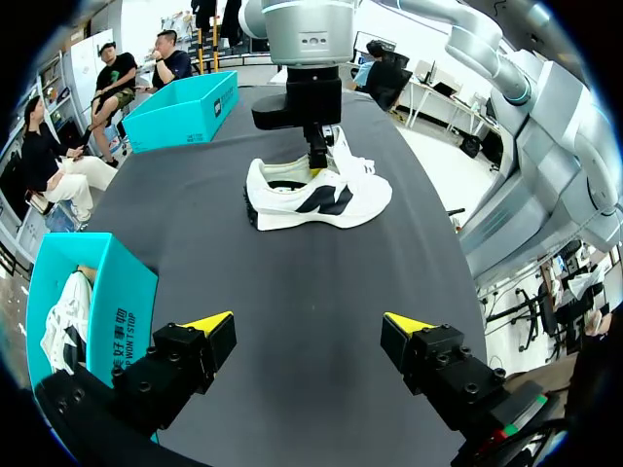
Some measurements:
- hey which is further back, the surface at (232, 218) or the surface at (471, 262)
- the surface at (471, 262)
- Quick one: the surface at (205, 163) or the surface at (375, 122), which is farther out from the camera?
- the surface at (375, 122)
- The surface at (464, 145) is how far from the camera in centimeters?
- about 255.4 cm
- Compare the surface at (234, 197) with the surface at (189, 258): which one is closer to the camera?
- the surface at (189, 258)
